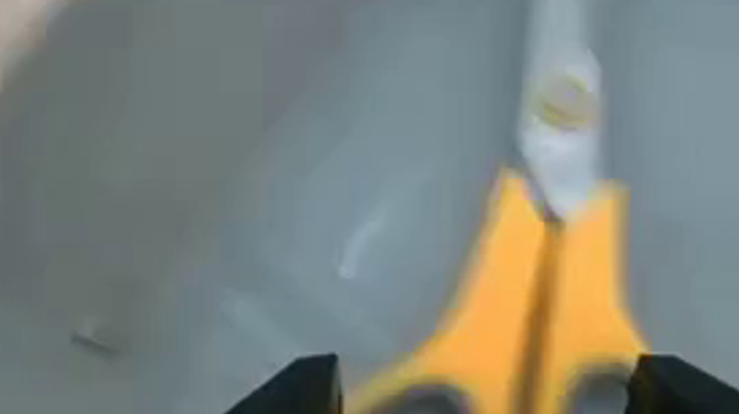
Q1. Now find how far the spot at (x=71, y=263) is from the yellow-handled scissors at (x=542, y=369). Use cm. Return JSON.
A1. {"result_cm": 8.7}

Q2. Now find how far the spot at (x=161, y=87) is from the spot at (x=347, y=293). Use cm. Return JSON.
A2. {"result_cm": 6.0}

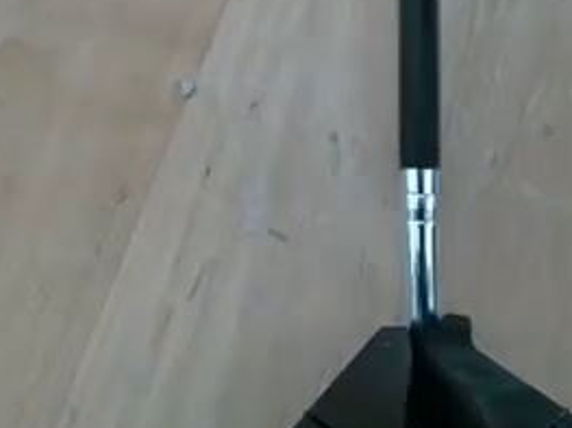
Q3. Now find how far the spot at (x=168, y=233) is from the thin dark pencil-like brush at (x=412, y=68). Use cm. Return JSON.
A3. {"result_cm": 5.2}

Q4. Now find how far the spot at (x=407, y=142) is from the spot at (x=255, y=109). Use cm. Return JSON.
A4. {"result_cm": 2.7}

